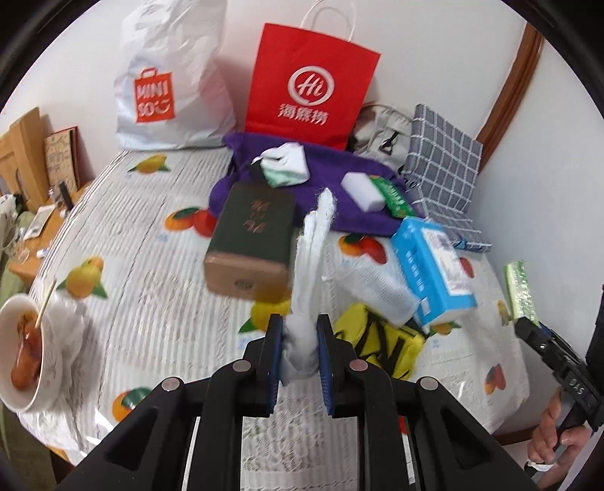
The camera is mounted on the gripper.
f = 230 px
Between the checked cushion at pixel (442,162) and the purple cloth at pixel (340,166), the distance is 0.246 meters.
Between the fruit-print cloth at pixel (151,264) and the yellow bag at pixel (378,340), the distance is 0.271 meters.
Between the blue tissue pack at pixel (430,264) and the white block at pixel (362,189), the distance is 0.182 meters.
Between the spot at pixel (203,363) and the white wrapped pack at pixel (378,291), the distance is 0.226 meters.
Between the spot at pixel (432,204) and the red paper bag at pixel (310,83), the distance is 0.375 meters.
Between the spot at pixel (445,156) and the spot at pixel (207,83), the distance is 0.514 meters.
